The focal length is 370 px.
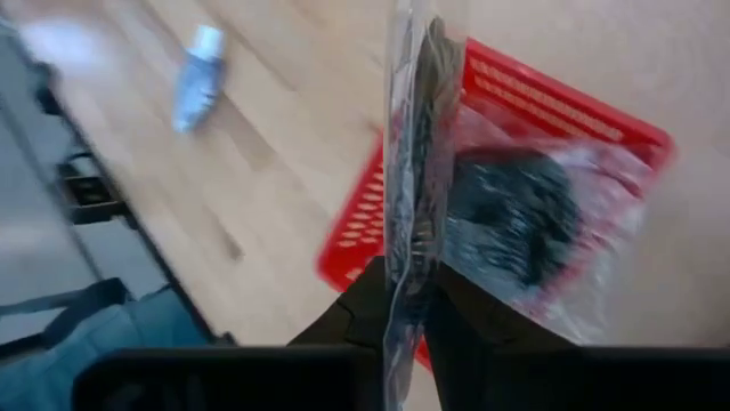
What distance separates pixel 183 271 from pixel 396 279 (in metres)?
0.353

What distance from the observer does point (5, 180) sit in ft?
6.992

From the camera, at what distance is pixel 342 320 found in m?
0.067

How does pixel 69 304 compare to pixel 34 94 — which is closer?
pixel 34 94

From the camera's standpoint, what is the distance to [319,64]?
0.893 feet

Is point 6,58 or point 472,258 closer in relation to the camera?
point 472,258

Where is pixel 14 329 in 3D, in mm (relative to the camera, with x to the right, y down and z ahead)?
(-1097, 376, 1138)

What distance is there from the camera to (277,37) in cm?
28.7

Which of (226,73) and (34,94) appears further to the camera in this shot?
(34,94)

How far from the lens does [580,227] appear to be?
0.620 feet

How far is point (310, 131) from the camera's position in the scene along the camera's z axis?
0.282 metres

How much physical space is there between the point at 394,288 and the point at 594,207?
149 millimetres

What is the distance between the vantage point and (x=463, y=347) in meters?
0.068

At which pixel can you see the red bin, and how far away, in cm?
(536, 97), 17.1 cm

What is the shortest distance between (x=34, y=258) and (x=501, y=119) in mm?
2629

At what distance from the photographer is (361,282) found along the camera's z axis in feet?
0.280

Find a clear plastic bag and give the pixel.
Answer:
(518, 217)

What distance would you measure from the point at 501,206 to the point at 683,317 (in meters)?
0.107

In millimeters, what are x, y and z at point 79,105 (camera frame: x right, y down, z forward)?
(-339, -121, 430)
